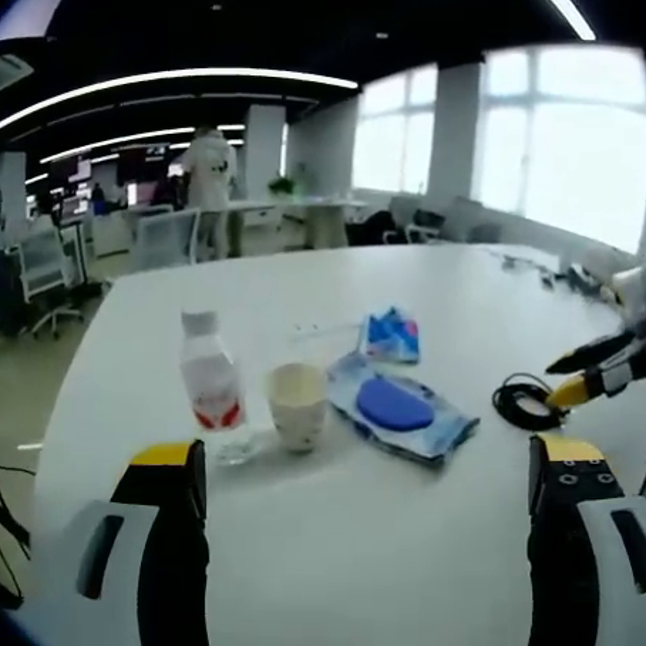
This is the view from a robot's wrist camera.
Prompt: Farther one, the white paper cup or the thin white strip at 290,76?
Response: The thin white strip.

Prompt: teleop here, will the white paper cup fit between the pads at 2.7 centimeters open?
Response: Nope.

